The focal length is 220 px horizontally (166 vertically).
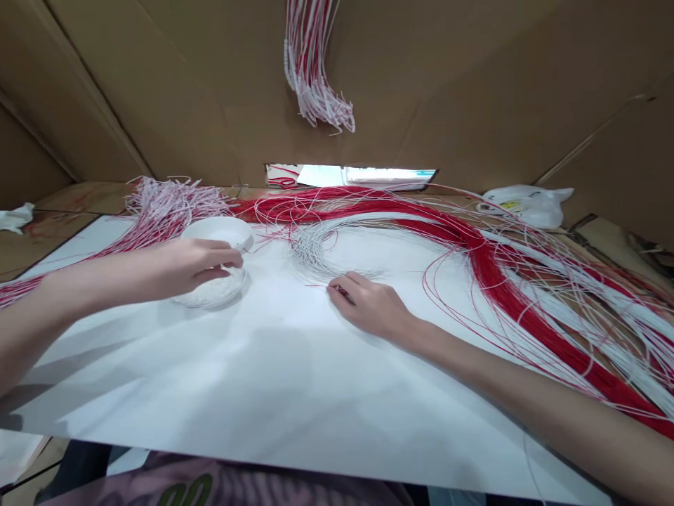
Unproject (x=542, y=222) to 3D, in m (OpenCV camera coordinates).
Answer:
(0.407, -0.083, 0.547)

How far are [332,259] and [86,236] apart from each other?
0.481 m

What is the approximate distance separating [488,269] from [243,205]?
48.9cm

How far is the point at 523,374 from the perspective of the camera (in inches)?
10.16

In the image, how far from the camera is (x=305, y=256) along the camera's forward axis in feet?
1.283

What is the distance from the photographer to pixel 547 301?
40.3cm

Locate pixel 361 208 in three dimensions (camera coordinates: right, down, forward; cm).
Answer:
(5.0, -13.4, 52.3)

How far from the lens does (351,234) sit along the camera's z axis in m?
0.459

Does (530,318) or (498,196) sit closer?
(530,318)

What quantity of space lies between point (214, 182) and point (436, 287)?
0.581 m

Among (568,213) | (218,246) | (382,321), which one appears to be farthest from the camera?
(568,213)

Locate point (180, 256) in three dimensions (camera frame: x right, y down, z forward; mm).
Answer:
(-132, 4, 165)

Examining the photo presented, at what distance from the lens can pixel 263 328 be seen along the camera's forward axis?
28.4 centimetres

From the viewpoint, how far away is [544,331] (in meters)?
0.366

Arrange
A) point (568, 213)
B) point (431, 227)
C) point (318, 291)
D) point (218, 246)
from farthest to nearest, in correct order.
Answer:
1. point (568, 213)
2. point (431, 227)
3. point (318, 291)
4. point (218, 246)

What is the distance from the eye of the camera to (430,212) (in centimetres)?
52.9

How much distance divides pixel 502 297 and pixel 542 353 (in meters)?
0.097

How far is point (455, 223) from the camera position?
499 millimetres

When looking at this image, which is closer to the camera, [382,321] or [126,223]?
[382,321]

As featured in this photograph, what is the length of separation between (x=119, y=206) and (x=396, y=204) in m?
0.625

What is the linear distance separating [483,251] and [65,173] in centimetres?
95.4

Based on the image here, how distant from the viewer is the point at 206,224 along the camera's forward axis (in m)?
0.364

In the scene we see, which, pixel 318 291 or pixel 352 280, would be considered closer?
pixel 352 280
